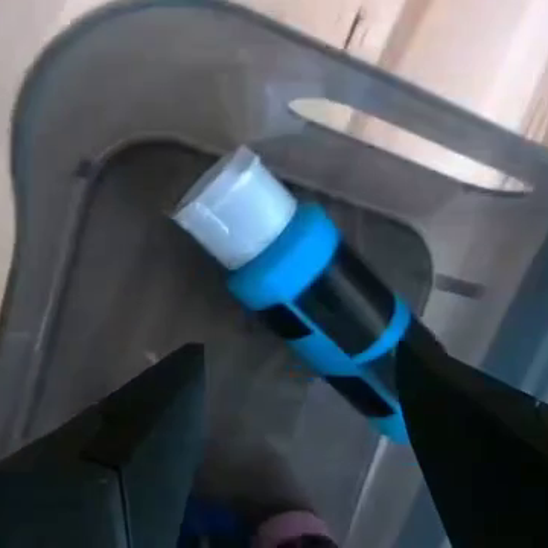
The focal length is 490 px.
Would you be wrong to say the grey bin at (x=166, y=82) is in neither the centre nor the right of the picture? no
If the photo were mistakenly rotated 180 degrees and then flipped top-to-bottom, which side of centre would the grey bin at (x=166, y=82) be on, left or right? right
